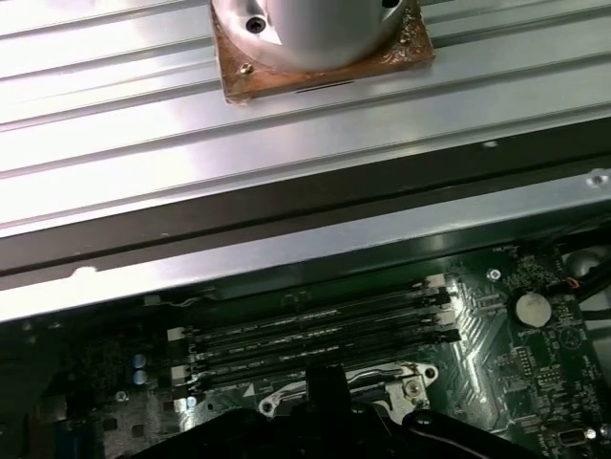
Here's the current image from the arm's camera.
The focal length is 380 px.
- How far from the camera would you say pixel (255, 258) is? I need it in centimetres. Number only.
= 8.2
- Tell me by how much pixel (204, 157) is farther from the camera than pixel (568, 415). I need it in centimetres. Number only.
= 6.3
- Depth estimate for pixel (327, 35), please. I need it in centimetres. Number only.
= 24.5
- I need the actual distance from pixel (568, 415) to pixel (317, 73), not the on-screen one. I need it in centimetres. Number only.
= 26.6
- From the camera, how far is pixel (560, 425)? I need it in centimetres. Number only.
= 20.5
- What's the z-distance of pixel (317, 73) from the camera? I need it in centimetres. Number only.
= 27.5
